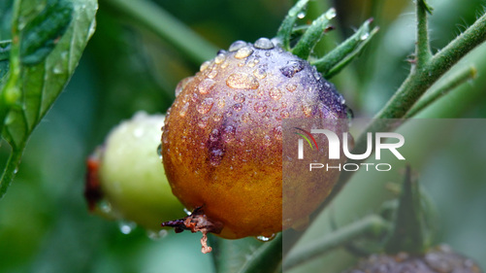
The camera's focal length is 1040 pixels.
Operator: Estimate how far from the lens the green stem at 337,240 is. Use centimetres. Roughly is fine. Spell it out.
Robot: seventeen centimetres
